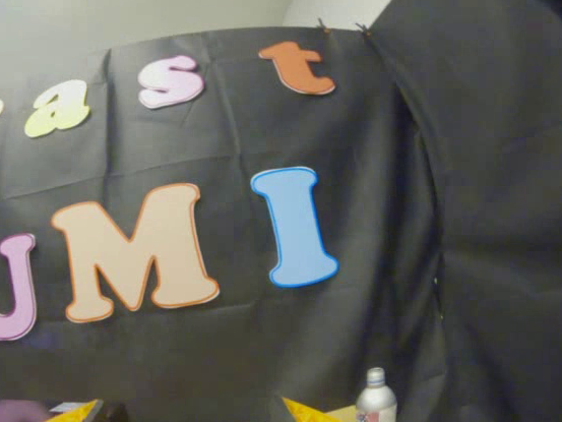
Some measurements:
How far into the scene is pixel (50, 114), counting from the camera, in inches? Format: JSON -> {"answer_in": 32.8}
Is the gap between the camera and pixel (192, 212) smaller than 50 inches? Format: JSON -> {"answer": true}
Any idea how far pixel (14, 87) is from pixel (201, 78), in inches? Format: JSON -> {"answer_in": 28.1}
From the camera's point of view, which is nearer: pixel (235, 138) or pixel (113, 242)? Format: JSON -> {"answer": "pixel (113, 242)"}
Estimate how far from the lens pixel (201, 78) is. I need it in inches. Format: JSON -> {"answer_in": 37.0}
